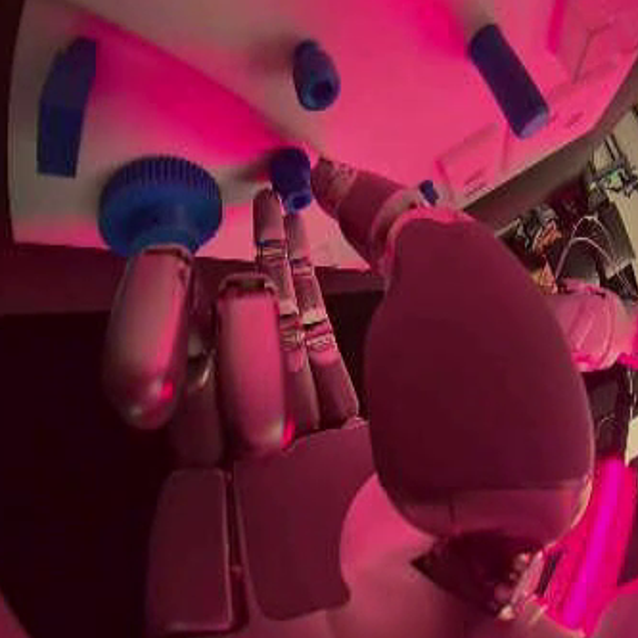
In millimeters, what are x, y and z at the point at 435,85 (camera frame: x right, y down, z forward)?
(50, -84, 88)

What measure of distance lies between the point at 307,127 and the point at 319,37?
0.125 feet

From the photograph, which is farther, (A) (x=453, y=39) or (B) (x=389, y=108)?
(B) (x=389, y=108)

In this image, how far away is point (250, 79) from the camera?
0.221 ft

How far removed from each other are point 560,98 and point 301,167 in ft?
0.644

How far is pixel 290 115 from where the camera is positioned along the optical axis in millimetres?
88

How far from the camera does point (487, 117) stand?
123mm

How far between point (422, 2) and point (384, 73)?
0.028 meters

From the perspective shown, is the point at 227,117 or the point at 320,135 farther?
the point at 320,135

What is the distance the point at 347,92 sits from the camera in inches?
3.28

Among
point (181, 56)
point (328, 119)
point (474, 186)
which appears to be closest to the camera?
point (181, 56)

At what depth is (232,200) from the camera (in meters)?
0.132

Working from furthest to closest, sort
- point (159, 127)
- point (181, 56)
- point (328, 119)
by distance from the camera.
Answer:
1. point (328, 119)
2. point (159, 127)
3. point (181, 56)

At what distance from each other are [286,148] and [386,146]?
0.197ft

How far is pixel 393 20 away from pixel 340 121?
45 millimetres

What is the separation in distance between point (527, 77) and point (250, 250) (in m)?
0.190

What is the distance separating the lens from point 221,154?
0.097 meters

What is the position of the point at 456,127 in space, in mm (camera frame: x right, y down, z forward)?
(85, -96, 128)

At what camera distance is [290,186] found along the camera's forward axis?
11.3cm

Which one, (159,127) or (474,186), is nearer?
(159,127)

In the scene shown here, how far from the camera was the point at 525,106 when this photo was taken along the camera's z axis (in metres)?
0.056

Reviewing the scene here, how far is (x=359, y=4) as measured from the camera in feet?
0.166

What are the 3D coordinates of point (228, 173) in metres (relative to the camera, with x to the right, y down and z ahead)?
(-0.044, -0.053, 0.111)
